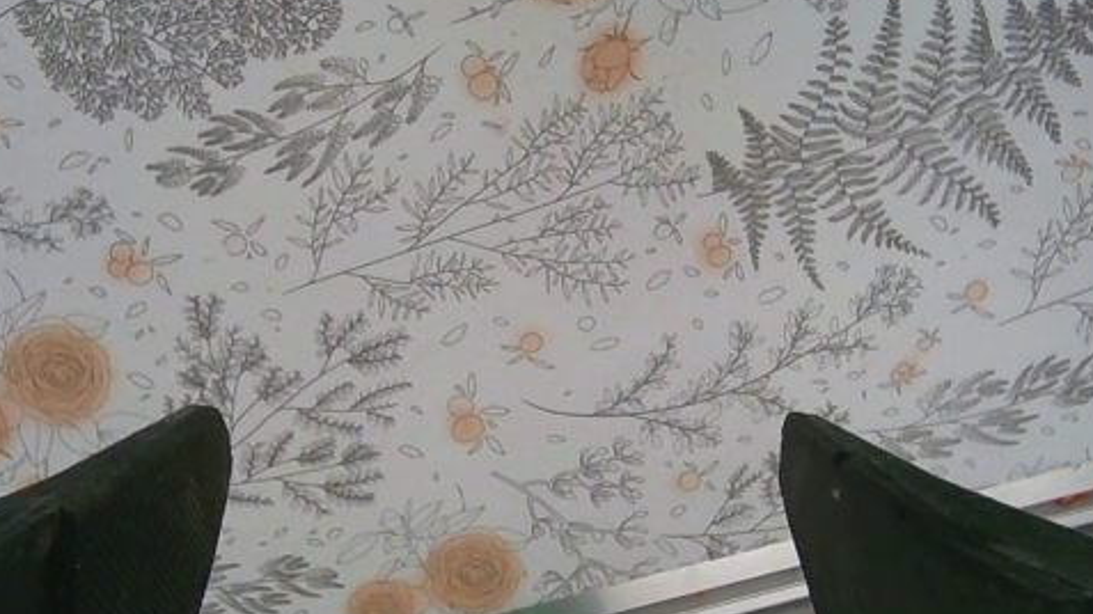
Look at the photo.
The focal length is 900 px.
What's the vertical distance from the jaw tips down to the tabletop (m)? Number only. 0.192
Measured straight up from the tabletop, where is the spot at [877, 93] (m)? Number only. 0.000
